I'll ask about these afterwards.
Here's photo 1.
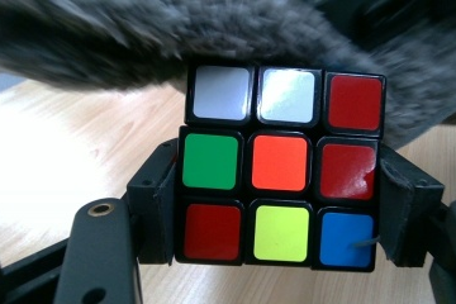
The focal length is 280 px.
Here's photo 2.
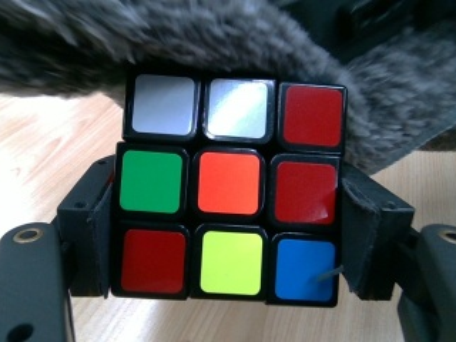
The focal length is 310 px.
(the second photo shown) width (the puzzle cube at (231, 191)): 0.06 m
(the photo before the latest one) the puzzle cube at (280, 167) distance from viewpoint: 0.08 m
